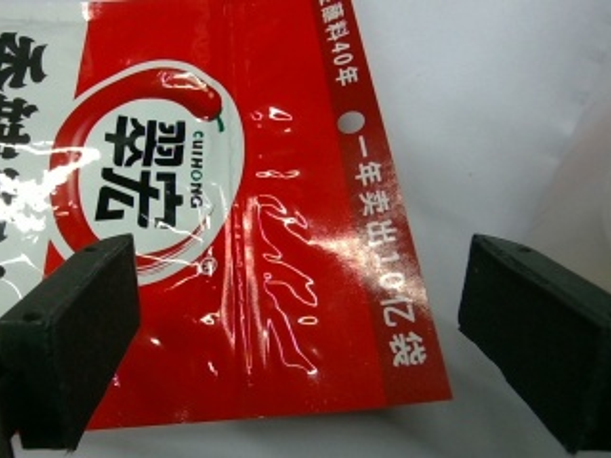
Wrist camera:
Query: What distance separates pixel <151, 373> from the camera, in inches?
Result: The depth is 3.9 inches.
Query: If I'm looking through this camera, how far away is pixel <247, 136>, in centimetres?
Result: I'd estimate 13.0 centimetres.
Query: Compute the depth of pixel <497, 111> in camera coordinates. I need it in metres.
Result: About 0.158 metres.
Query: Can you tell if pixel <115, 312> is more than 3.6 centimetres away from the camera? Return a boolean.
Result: true
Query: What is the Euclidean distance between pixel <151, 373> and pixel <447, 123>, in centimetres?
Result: About 12.7 centimetres, straight-line.
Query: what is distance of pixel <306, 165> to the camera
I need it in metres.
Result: Somewhere near 0.122 metres.
